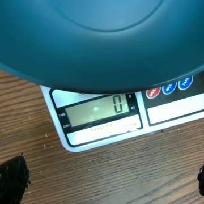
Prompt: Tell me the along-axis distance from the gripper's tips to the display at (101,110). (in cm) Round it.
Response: 7 cm

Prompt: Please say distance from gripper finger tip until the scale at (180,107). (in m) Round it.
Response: 0.09 m

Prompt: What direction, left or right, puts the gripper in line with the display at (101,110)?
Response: left

